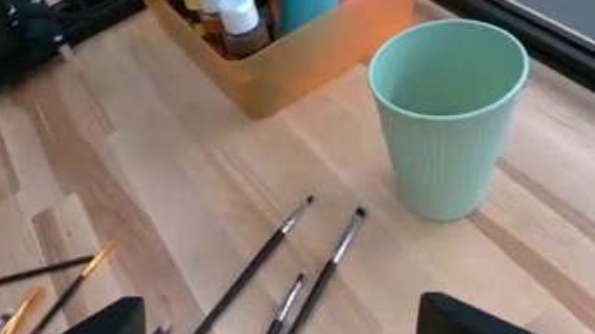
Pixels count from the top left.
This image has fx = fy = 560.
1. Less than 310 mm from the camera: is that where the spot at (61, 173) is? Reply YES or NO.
NO
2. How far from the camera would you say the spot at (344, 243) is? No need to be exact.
approx. 377 mm
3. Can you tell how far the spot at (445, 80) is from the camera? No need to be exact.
approx. 364 mm
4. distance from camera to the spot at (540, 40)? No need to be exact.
approx. 457 mm
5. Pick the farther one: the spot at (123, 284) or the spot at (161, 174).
the spot at (161, 174)
